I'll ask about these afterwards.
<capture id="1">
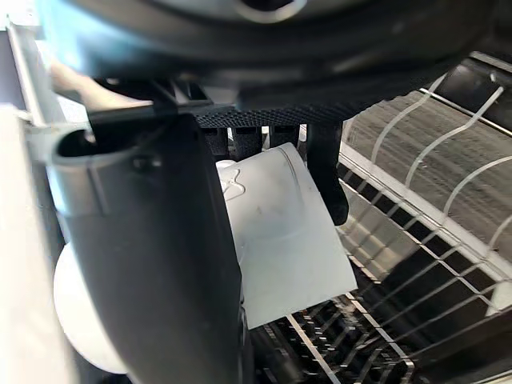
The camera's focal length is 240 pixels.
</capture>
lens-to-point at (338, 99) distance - 6 centimetres
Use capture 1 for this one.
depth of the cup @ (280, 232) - 9 centimetres
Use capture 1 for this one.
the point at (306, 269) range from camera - 9 centimetres
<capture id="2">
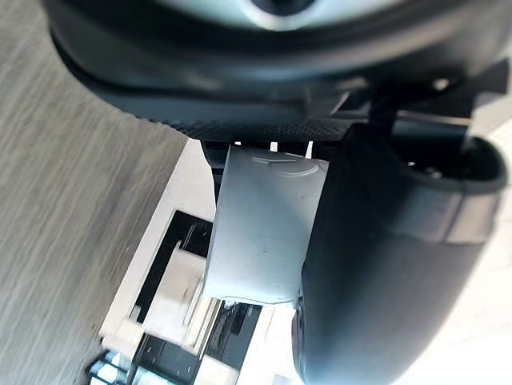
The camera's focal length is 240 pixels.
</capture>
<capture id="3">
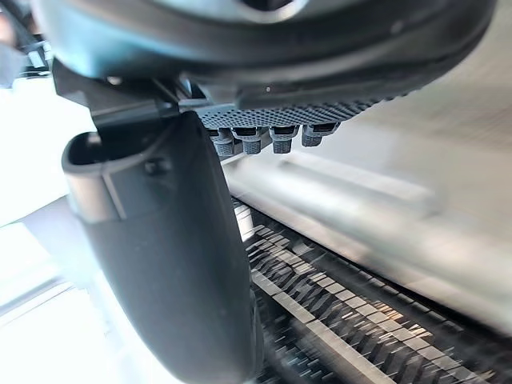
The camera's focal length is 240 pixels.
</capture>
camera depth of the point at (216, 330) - 7 centimetres
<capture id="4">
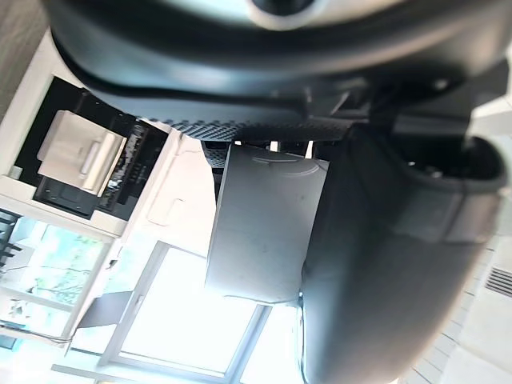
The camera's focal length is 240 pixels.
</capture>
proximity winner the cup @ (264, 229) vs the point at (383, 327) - the point at (383, 327)
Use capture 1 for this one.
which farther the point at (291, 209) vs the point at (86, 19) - the point at (291, 209)
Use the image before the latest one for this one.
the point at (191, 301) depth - 6 centimetres
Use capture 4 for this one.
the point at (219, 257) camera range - 9 centimetres
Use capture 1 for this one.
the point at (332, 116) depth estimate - 9 centimetres
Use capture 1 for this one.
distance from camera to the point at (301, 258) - 9 centimetres
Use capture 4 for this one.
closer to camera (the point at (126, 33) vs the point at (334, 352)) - the point at (126, 33)
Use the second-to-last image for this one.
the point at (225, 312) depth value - 7 centimetres
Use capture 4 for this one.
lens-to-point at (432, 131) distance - 5 centimetres
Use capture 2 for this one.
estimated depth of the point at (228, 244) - 9 centimetres
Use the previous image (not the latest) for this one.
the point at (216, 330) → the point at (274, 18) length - 7 centimetres
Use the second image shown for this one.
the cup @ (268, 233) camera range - 9 centimetres
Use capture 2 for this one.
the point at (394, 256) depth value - 5 centimetres
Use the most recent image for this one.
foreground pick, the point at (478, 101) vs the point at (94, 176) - the point at (478, 101)
